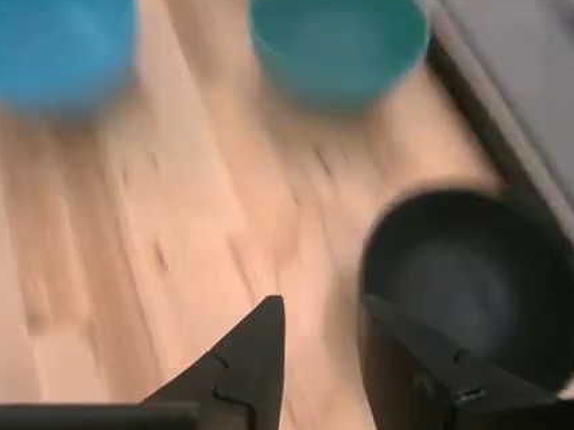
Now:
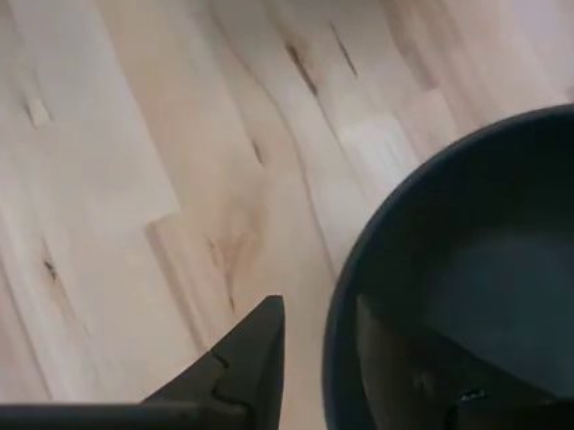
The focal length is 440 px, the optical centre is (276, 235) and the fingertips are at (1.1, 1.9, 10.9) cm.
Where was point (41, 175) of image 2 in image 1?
[160, 202]
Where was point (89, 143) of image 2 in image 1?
[194, 185]
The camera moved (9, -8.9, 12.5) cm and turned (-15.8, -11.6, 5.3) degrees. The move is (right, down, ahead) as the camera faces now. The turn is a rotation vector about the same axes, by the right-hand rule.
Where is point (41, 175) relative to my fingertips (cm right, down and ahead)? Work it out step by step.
In image 1: (160, 202)
Lens distortion: small
With the camera's turn undone = (160, 202) rotated by (15.8, 11.6, -5.3) degrees = (240, 85)
Parallax in x = 240 - 41 = 199 px
Pixels from centre = 240 - 276 = -36 px
Depth = (focal length * move right - pixels from centre * move ahead) / parallax = (440 * 9 - (-36) * 12.5) / 199 = (3960 - (-450)) / 199 = 4410 / 199 = 22.2 cm
Right of the camera = (x - centre x) * depth / focal length = (41 - 276) * 22.2 / 440 = -11.9 cm
Down from the camera = (y - centre y) * depth / focal length = (175 - 235) * 22.2 / 440 = -3.0 cm
Offset = (right, down, depth) - fingertips = (-11.9, -3.0, 22.2) - (1.1, 1.9, 10.9) = (-13.0, -4.9, 11.3) cm
Would closing now pinch that exact spot? no
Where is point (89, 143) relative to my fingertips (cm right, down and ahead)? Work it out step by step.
In image 1: (194, 185)
Lens distortion: small
With the camera's turn undone = (194, 185) rotated by (15.8, 11.6, -5.3) degrees = (272, 61)
Parallax in x = 272 - 89 = 183 px
Pixels from centre = 272 - 276 = -4 px
Depth = (focal length * move right - pixels from centre * move ahead) / parallax = (440 * 9 - (-4) * 12.5) / 183 = (3960 - (-50)) / 183 = 4010 / 183 = 21.9 cm
Right of the camera = (x - centre x) * depth / focal length = (89 - 276) * 21.9 / 440 = -9.3 cm
Down from the camera = (y - centre y) * depth / focal length = (143 - 235) * 21.9 / 440 = -4.6 cm
Offset = (right, down, depth) - fingertips = (-9.3, -4.6, 21.9) - (1.1, 1.9, 10.9) = (-10.4, -6.5, 11.0) cm
Would closing now pinch that exact spot? no
